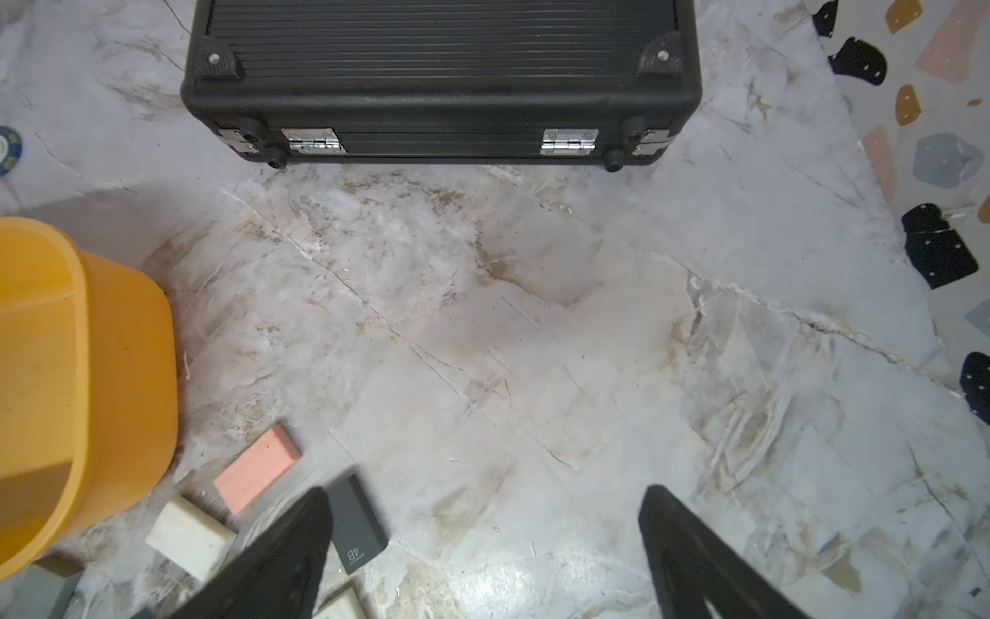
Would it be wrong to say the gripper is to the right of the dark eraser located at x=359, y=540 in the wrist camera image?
no
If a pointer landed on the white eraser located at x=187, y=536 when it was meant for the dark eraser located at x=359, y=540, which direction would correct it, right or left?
right
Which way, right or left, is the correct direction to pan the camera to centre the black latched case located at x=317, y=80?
left
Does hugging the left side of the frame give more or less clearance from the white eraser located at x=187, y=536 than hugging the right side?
less
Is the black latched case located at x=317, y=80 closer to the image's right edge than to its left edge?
no
